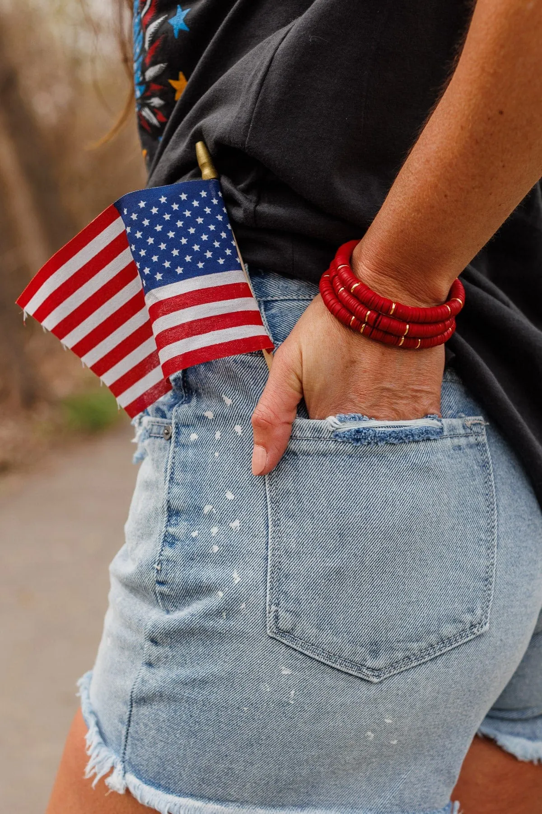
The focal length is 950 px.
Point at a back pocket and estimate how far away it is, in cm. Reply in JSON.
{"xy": [382, 541], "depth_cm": 44.3}
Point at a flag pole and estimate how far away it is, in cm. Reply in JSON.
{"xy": [214, 174], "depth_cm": 49.5}
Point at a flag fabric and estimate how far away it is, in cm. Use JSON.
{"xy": [151, 291], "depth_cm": 49.7}
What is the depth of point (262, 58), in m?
0.468
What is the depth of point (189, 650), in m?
0.453
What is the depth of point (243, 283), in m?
0.489
